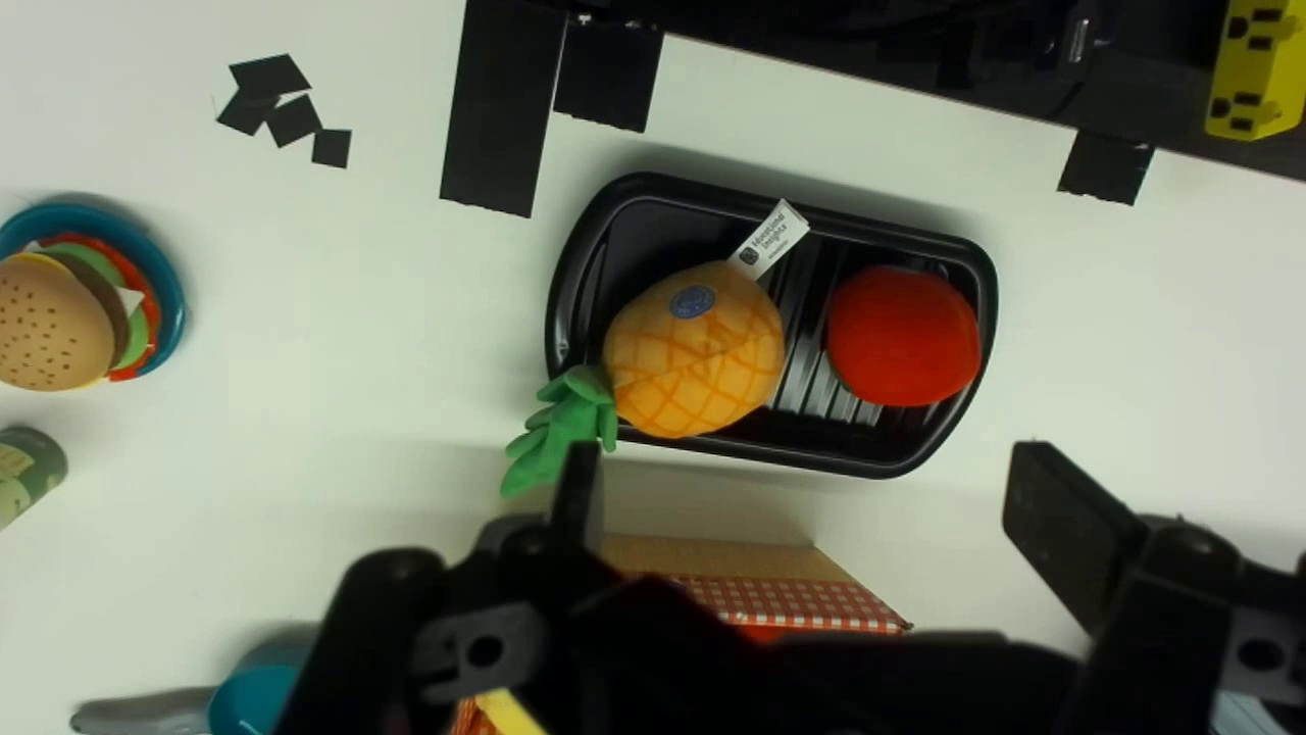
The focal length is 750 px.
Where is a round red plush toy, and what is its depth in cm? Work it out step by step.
Location: (903, 338)
Endpoints: (826, 336), (981, 336)
Apparent size = 981 − 826 = 155 px
Actual size ≈ 7.9 cm
Depth = focal length × actual size / apparent size = 750 × 7.9 / 155 = 38.2 cm
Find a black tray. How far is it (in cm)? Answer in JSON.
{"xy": [877, 466], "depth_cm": 46.3}
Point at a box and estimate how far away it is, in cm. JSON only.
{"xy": [775, 599], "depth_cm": 43.0}
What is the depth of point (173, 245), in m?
0.410
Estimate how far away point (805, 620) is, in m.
0.412
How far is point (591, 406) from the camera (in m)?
0.400
